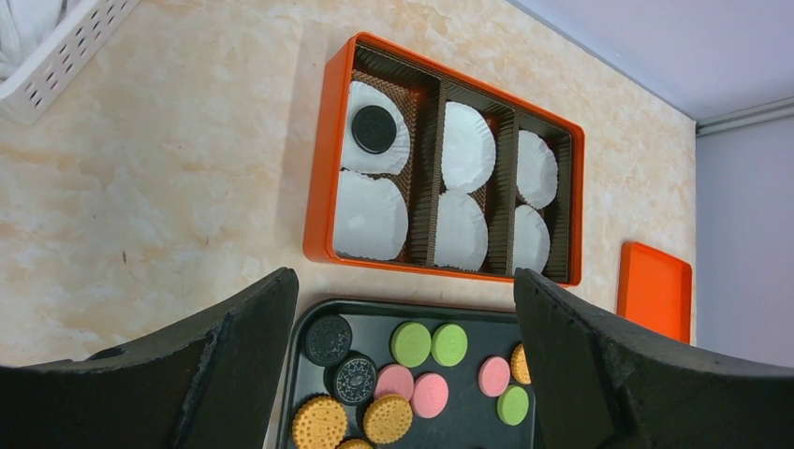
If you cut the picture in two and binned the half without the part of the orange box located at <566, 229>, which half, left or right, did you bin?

left

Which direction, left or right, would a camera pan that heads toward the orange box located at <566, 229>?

right

